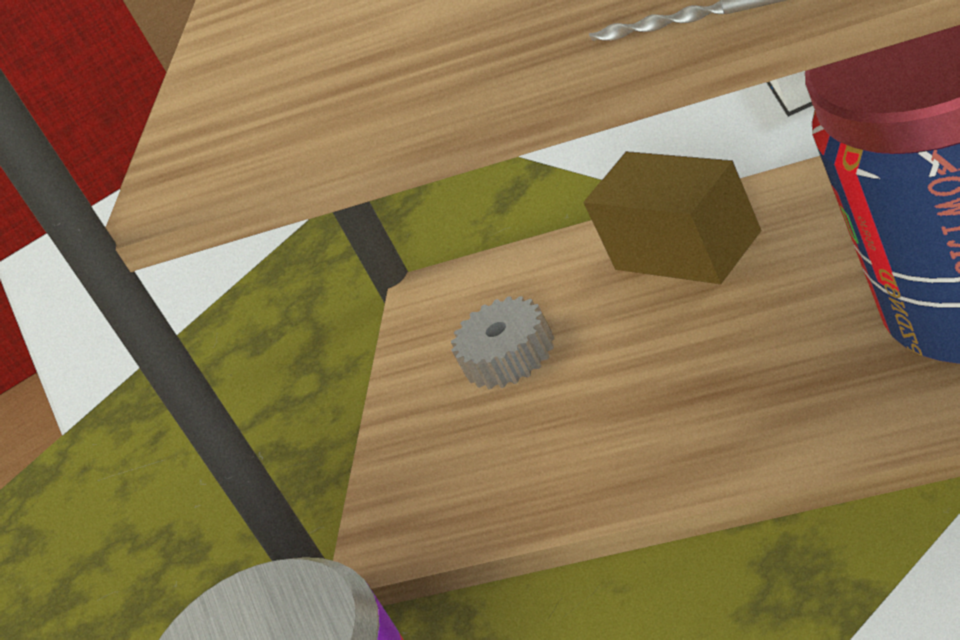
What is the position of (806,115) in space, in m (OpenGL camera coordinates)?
(0.129, 0.081, -0.761)

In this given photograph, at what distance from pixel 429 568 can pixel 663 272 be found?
0.479ft

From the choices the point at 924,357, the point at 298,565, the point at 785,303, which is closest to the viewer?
the point at 298,565

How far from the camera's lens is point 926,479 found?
23.02 inches

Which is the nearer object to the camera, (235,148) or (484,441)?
(235,148)

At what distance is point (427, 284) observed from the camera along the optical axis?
2.502ft

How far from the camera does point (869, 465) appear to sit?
58.9 cm

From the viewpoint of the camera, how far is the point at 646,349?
676 mm

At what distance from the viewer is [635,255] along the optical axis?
2.312 feet

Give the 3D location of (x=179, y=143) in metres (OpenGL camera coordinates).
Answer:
(-0.092, 0.054, -0.591)

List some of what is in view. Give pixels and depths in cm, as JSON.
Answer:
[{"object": "block", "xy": [673, 216], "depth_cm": 67.4}]

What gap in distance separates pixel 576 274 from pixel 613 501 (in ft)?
0.42

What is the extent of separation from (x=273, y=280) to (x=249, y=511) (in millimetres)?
234

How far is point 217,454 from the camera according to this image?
0.59 metres

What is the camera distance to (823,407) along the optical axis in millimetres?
617

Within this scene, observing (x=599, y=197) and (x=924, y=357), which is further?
(x=599, y=197)

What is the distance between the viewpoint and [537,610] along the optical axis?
61.3cm

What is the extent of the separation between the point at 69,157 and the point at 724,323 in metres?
2.08
